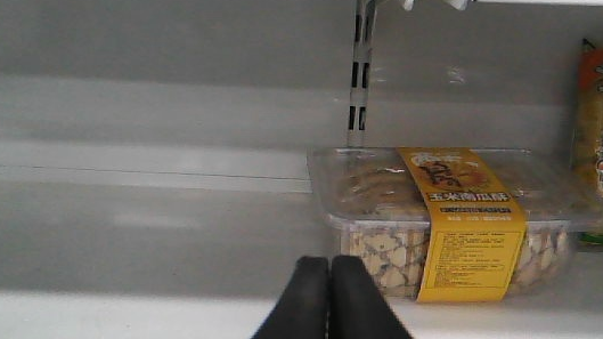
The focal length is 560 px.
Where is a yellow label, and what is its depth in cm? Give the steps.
Position in the image: (477, 219)
Opposite edges: (431, 226), (525, 214)
Size in pixels = sqrt((525 - 431)**2 + (226 - 214)**2) = 95 px
Real size ~ 7.4 cm
Depth = focal length * real size / size in pixels = 560 * 7.4 / 95 = 43.6 cm
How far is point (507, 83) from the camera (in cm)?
60.6
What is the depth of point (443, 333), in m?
0.44
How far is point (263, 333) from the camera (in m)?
0.09
